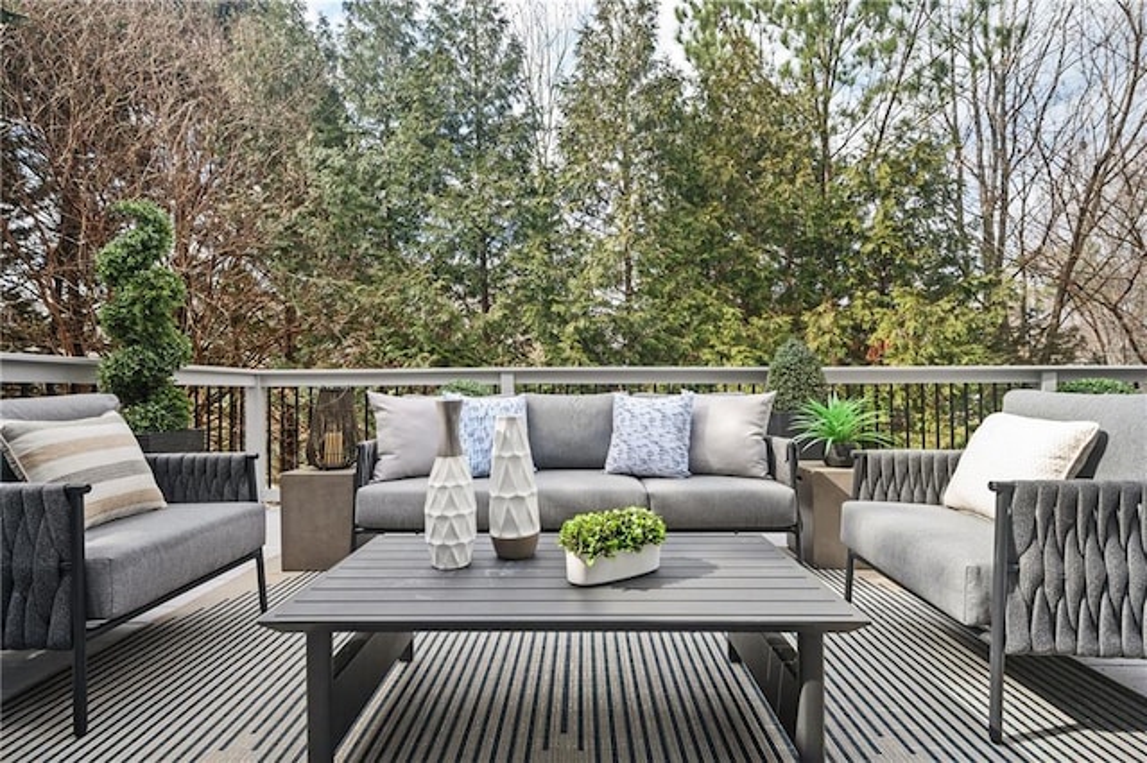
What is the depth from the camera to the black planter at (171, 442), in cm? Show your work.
Edge pixels: (138, 442), (206, 439)
Physical size parallel to the image plane ~ 33.9 cm
Apparent size = sqrt((206 - 138)**2 + (442 - 439)**2) = 68 px
Focal length ~ 730 px
Depth = focal length * physical size / apparent size = 730 * 33.9 / 68 = 363.9 cm
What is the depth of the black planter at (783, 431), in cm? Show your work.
Edge pixels: (770, 416), (822, 456)
Physical size parallel to the image plane ~ 39.2 cm
Apparent size = sqrt((822 - 770)**2 + (456 - 416)**2) = 66 px
Depth = focal length * physical size / apparent size = 730 * 39.2 / 66 = 433.6 cm
